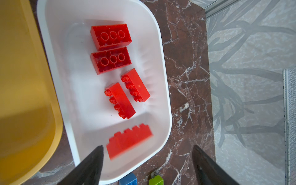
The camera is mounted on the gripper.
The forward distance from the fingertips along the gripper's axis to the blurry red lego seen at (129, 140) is 7.0 centimeters.
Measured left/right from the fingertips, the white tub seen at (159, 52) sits 2.6 centimeters right.
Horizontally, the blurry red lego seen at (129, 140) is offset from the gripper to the left.
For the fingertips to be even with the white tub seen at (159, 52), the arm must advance 14.3 centimeters.
